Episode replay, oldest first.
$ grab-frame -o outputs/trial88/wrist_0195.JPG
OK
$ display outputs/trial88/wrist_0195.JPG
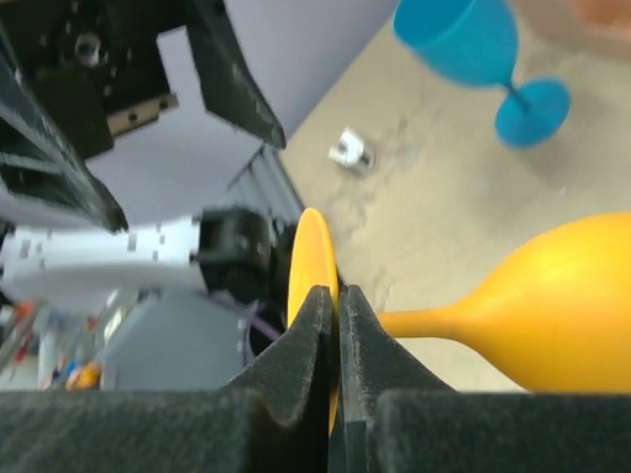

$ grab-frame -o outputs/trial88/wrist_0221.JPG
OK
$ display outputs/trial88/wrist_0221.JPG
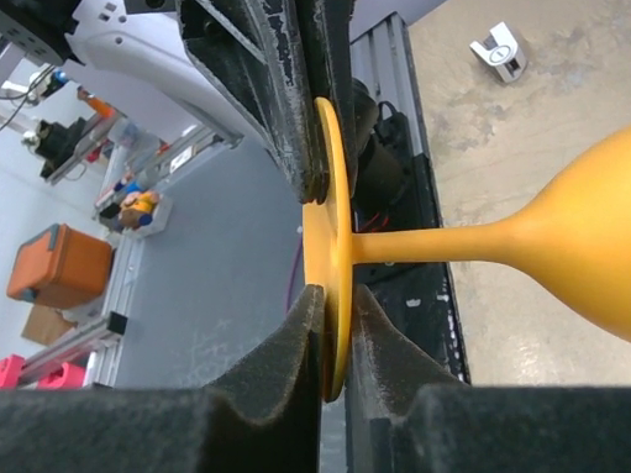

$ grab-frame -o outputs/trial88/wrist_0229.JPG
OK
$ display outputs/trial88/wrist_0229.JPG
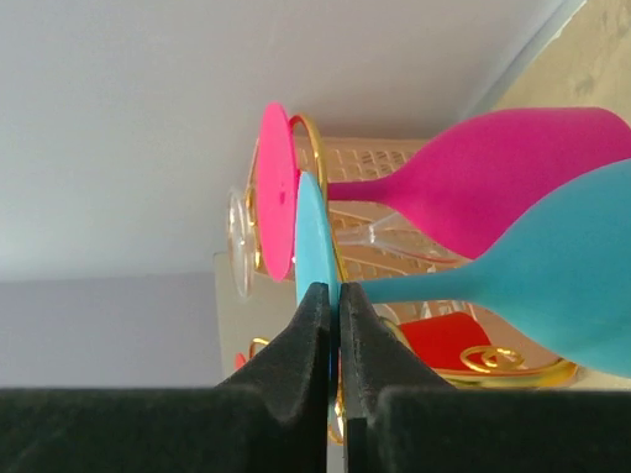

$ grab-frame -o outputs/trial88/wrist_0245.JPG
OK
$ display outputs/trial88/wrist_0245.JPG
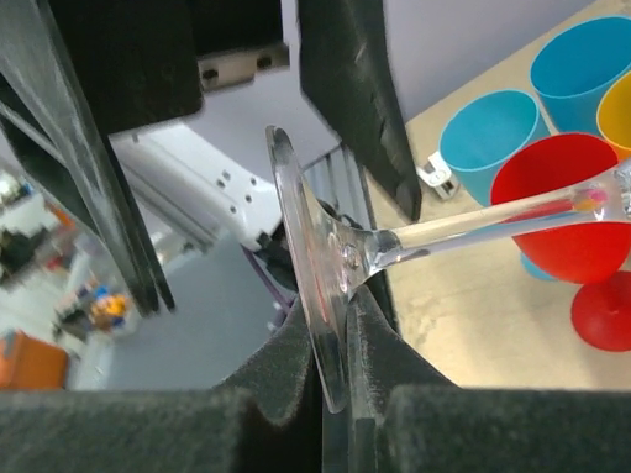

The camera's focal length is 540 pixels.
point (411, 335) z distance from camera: 55.0 cm.
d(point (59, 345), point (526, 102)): 143.8 cm.
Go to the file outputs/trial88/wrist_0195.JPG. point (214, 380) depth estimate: 69.7 cm.
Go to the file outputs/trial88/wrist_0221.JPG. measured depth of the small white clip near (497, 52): 50.6 cm.
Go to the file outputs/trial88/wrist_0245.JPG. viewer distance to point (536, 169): 37.3 cm.
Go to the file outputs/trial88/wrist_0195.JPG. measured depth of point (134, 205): 84.0 cm.
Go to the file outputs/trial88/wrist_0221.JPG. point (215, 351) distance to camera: 61.6 cm.
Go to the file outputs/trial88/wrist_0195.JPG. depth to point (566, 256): 17.3 cm.
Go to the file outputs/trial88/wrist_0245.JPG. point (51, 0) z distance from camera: 14.5 cm.
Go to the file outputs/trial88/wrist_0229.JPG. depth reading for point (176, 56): 50.9 cm.
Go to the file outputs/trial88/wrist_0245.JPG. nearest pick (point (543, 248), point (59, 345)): Point (543, 248).
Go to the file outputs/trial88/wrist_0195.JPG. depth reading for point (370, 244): 59.5 cm.
